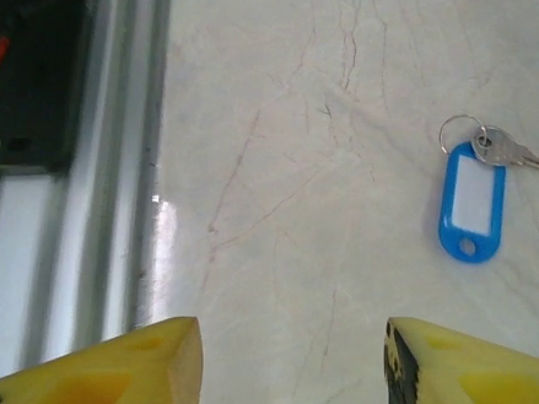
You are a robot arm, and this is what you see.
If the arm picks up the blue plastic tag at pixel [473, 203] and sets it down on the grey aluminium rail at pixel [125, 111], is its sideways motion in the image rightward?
No.
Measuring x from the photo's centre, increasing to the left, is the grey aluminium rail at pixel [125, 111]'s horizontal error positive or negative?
Positive.
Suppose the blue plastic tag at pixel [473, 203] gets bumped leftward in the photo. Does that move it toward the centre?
Yes.
